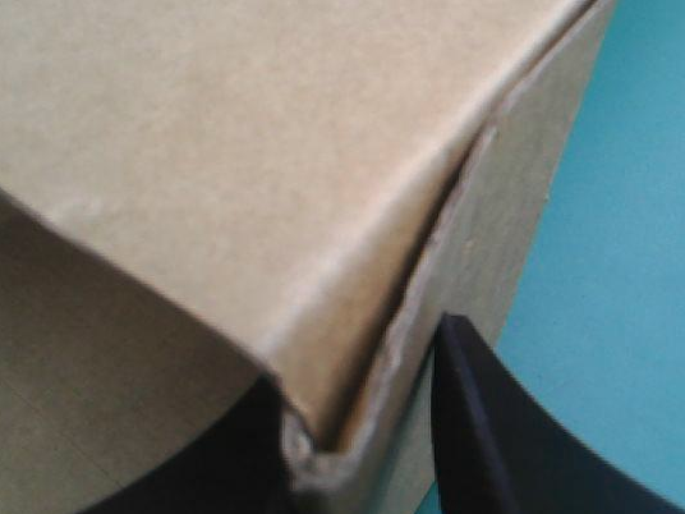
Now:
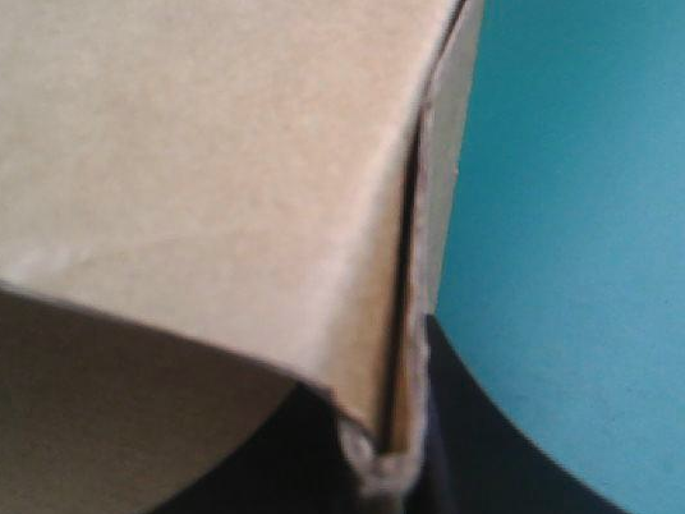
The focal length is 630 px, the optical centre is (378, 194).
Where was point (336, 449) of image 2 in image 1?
on the gripper
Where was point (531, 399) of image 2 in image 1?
hidden
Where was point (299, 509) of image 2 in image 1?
on the gripper
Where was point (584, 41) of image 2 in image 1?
hidden
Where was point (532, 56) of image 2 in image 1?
hidden
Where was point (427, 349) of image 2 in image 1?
on the gripper
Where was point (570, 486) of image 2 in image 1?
on the gripper
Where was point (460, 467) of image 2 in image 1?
on the gripper
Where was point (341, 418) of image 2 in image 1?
on the gripper
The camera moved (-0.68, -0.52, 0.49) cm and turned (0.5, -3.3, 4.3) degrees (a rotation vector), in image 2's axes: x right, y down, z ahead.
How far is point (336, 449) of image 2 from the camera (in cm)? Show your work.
In image 1: it moves with the camera, so can't triangulate
Estimated depth ~ 7.5 cm
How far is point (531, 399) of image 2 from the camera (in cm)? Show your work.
In image 1: hidden, so can't triangulate
Estimated depth ~ 23.8 cm
